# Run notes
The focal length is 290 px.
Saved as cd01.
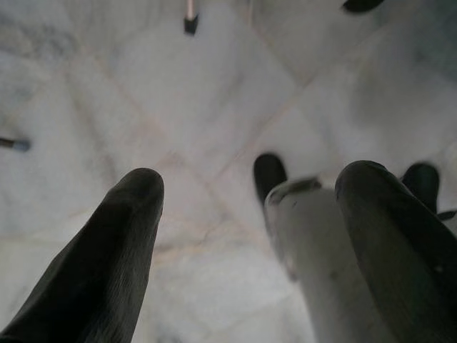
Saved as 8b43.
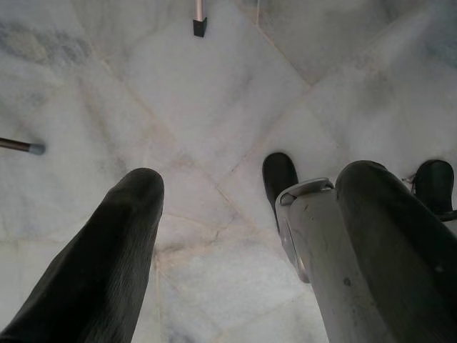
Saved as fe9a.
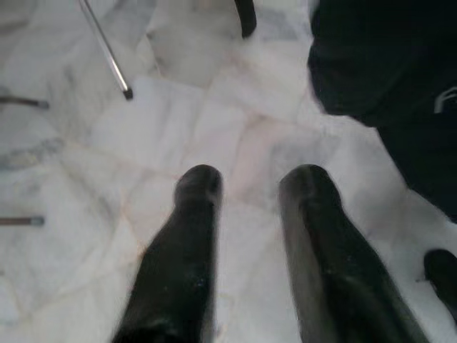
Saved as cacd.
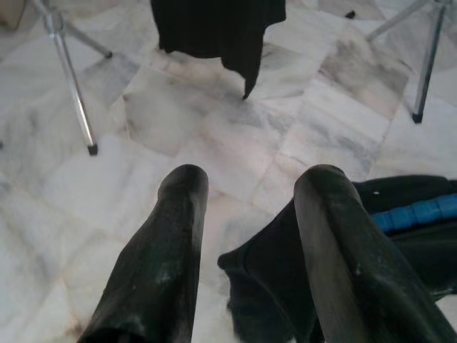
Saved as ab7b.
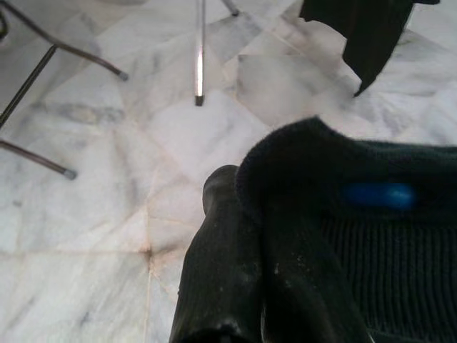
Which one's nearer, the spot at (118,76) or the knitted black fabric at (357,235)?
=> knitted black fabric at (357,235)
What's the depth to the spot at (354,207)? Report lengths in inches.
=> 3.7
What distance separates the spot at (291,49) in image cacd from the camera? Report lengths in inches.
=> 44.1
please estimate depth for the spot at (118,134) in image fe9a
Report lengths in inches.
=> 33.4
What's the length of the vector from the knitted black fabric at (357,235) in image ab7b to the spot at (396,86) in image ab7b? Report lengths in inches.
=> 38.8
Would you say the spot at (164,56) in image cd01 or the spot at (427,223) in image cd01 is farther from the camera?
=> spot at (164,56) in image cd01
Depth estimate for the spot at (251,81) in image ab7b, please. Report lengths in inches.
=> 37.2
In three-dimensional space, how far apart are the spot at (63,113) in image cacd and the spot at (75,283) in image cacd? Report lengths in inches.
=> 22.1
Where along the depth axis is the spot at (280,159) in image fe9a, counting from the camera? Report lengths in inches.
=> 29.0
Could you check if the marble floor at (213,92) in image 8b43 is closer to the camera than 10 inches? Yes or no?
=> No.
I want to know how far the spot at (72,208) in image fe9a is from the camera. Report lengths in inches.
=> 31.8
